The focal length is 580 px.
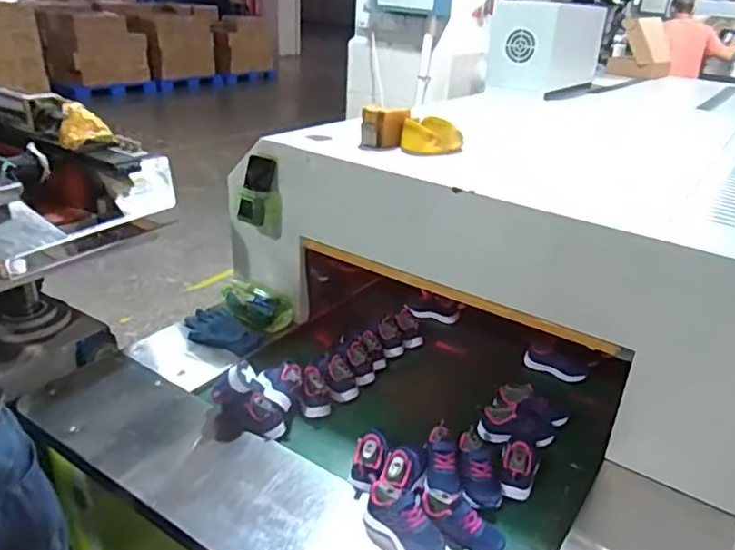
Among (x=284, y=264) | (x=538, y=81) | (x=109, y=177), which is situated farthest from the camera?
(x=538, y=81)

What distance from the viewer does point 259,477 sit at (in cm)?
105.5

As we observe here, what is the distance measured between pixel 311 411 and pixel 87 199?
2.313 ft

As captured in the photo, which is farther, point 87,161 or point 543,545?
point 87,161

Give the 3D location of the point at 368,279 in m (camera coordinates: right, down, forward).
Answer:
(0.003, 0.012, 1.703)

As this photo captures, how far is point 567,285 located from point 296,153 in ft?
2.208

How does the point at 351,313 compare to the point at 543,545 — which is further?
the point at 351,313

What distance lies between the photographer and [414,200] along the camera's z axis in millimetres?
1293

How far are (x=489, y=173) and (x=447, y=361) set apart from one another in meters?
0.486

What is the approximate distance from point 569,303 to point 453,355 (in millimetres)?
444

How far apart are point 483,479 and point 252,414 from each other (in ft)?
1.527

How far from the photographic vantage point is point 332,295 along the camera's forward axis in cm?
173.8

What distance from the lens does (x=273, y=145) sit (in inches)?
54.44

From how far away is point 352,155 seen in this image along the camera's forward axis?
1338 mm

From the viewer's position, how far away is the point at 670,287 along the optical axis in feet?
3.347

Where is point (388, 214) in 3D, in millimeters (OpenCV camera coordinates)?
(49, -139, 1341)

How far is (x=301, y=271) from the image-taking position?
1.500 meters

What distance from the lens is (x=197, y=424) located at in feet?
3.937

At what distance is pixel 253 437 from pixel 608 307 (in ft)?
2.421

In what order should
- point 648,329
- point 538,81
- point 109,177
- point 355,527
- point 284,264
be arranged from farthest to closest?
point 538,81 > point 284,264 > point 109,177 > point 648,329 > point 355,527

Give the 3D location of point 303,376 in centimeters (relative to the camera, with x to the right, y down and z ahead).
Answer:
(-13.8, 22.0, 127.3)

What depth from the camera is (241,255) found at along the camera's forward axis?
156.6 centimetres

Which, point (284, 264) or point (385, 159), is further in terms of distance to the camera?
point (284, 264)
